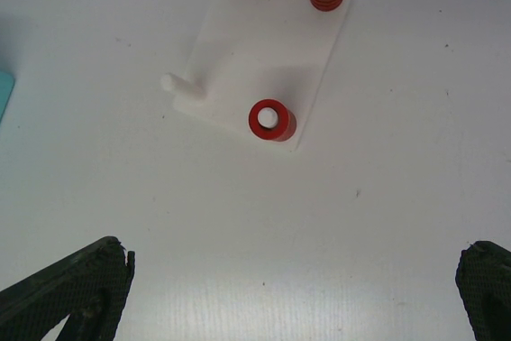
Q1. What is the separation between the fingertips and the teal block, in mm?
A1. 390

